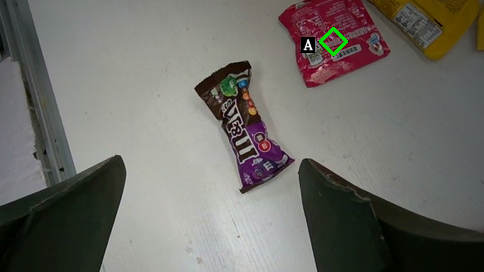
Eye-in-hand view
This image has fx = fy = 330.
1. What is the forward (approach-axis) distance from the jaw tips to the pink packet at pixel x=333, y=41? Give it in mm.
Around 201 mm to go.
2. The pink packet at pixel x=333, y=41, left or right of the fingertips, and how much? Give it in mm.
Probably 116 mm to the right.
